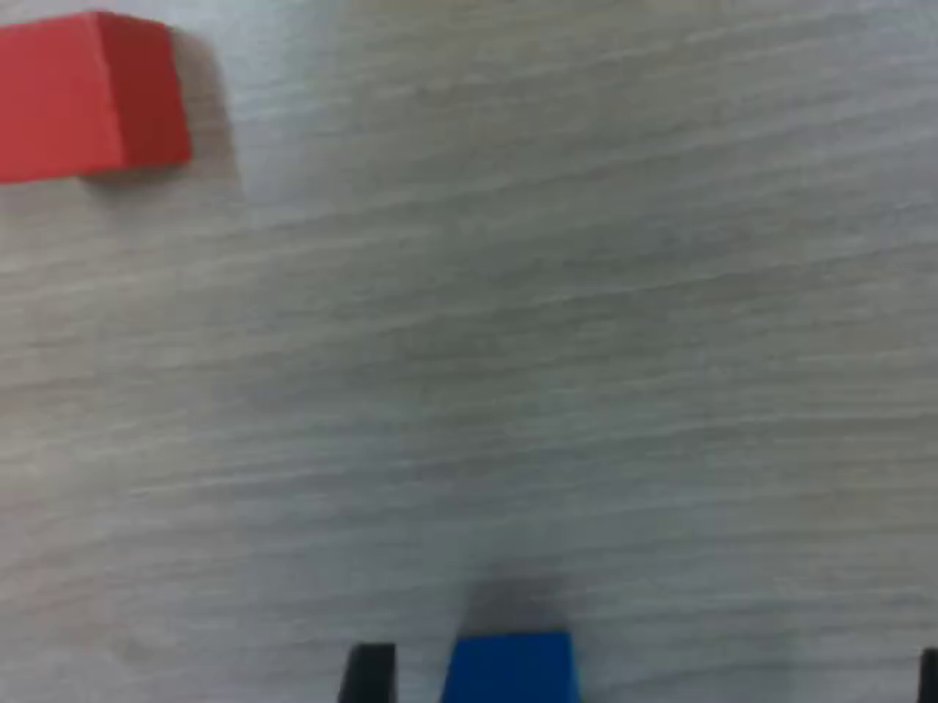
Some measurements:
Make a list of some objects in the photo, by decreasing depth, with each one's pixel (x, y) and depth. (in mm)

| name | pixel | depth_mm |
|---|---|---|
| blue block | [513, 668] | 180 |
| red block | [88, 93] | 146 |

